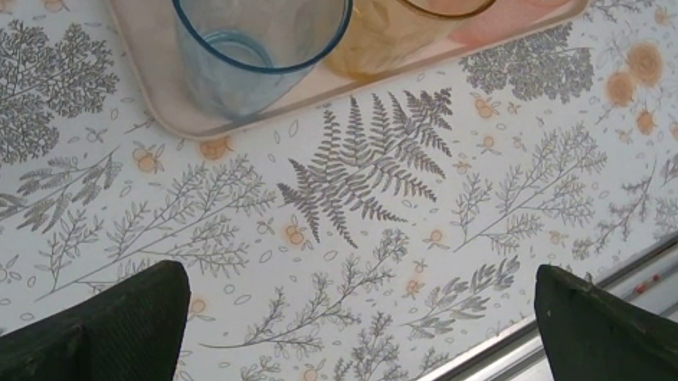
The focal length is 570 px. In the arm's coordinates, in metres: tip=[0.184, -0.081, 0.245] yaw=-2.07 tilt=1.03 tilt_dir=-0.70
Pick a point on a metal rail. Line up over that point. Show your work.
Metal rail: at (510, 361)
Spot straight below the gripper: (250, 276)
Gap right in the image: about 0.201 m
Gap up in the image: about -0.065 m
Image right, in the arm's axes = (cos(yaw), sin(yaw)) = (cos(-2.07), sin(-2.07)) = (-0.479, -0.878)
Image up, in the arm's axes = (-sin(yaw), cos(yaw)) = (0.878, -0.479)
Move = gap right * image right + gap up * image up = 0.201 * (-0.479, -0.878) + (-0.065) * (0.878, -0.479) = (-0.153, -0.145) m
New position = tip + move = (0.184, -0.081) + (-0.153, -0.145) = (0.031, -0.226) m
Length of the move = sqrt((-0.153)^2 + (-0.145)^2) = 0.211 m
Lined up before moving (within 0.02 m)? 0.211 >= 0.02, so no
